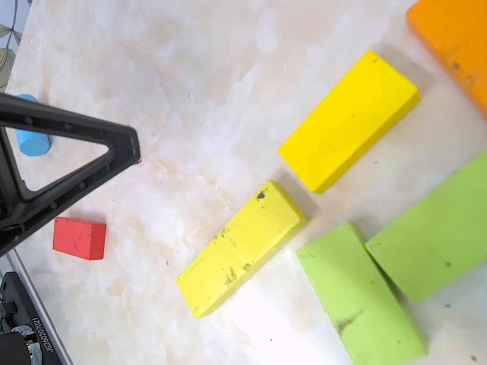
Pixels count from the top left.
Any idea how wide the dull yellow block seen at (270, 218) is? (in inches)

Roughly 1.2 in.

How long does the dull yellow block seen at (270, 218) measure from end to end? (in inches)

Around 3.5 in long.

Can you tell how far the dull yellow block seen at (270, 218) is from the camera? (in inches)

About 6.8 in.

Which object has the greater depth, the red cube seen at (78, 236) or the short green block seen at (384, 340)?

Farther: the red cube

